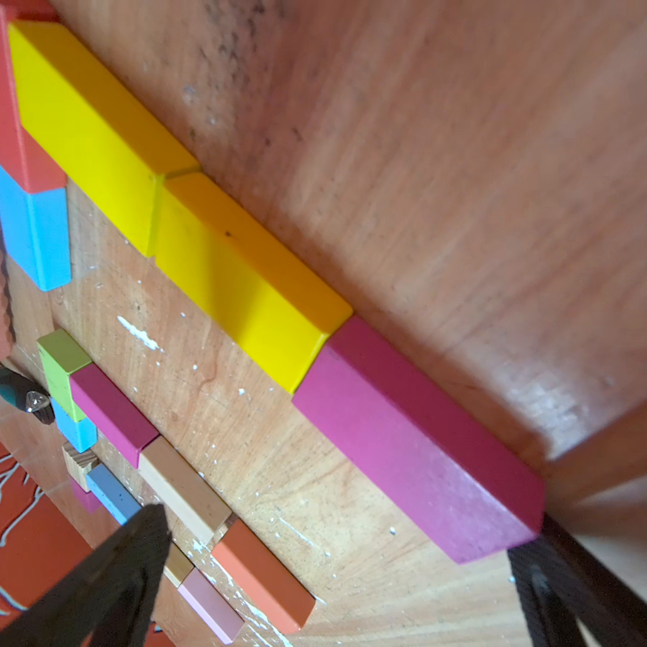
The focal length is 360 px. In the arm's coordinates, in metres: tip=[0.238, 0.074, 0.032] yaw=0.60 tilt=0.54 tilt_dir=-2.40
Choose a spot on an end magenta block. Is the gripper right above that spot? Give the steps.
End magenta block: at (417, 443)
Spot straight below the gripper: (386, 448)
Gap right in the picture ≈ 0.013 m
Gap up in the picture ≈ 0.024 m
Picture right, in the arm's axes = (cos(yaw), sin(yaw)) = (cos(0.60), sin(0.60)) = (0.825, 0.565)
Picture up, in the arm's axes = (-sin(yaw), cos(yaw)) = (-0.565, 0.825)
Move = gap right * picture right + gap up * picture up = 0.013 * (0.825, 0.565) + 0.024 * (-0.565, 0.825) = (-0.003, 0.027) m
Target = tip + move = (0.238, 0.074) + (-0.003, 0.027) = (0.235, 0.101) m
Distance to move = sqrt((-0.003)^2 + 0.027^2) = 0.027 m
Lined up (within 0.02 m)? 0.027 >= 0.02, so no
